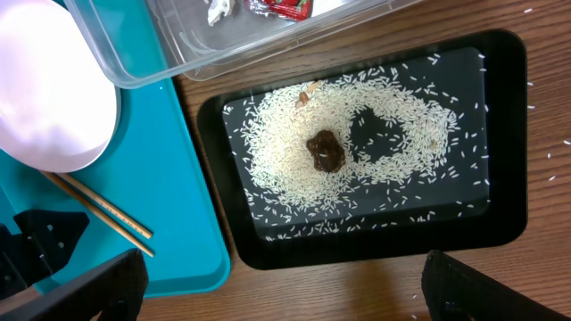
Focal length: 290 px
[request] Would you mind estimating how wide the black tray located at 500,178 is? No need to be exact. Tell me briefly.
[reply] About 20 centimeters.
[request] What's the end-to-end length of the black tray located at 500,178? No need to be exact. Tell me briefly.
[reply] 29 centimeters end to end.
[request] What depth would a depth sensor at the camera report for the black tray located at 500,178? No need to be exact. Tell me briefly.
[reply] About 27 centimeters.
